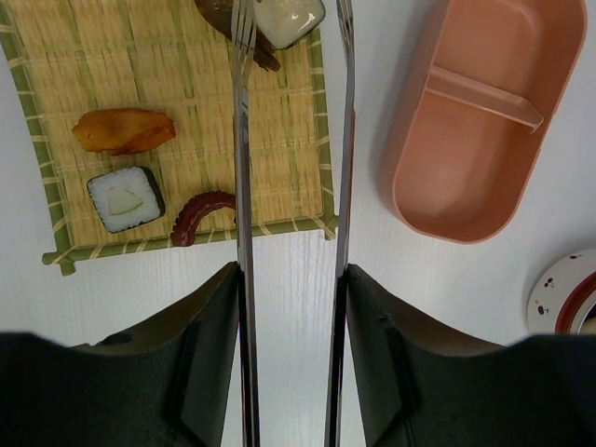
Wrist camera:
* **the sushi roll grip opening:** 1.7 inches
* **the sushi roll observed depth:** 9.9 inches
